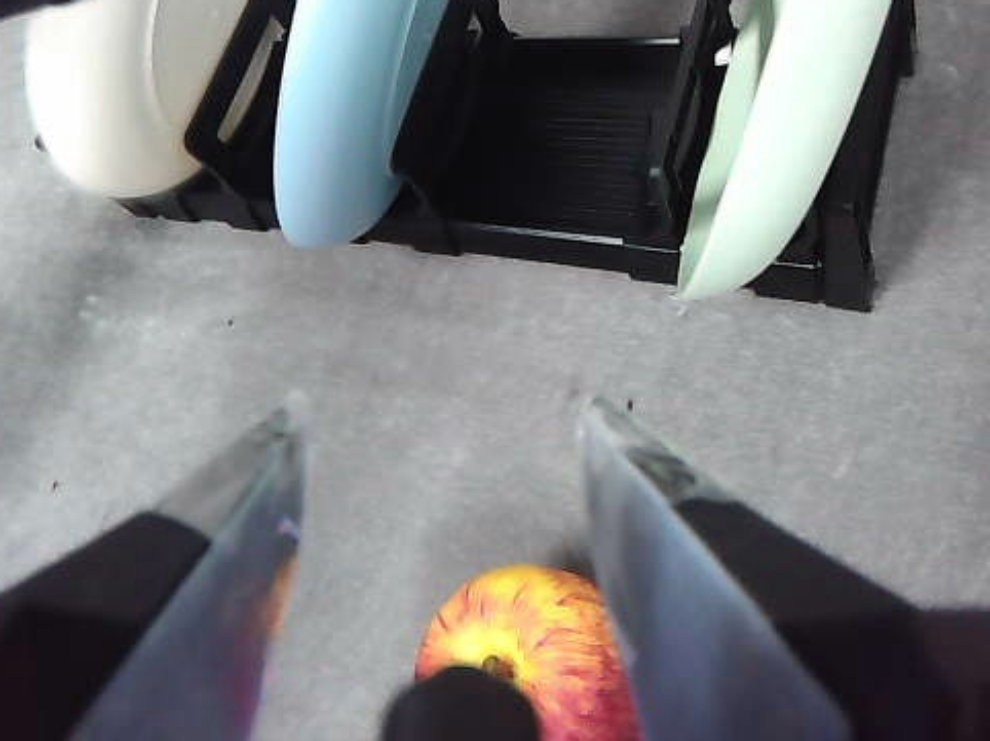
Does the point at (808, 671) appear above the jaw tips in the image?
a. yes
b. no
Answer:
b
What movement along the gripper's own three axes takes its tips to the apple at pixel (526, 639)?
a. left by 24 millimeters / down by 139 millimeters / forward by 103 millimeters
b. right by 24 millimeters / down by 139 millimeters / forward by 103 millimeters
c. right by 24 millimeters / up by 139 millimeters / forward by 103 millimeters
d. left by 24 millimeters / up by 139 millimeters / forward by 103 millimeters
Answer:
b
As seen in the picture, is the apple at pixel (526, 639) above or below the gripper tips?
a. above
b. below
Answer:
b
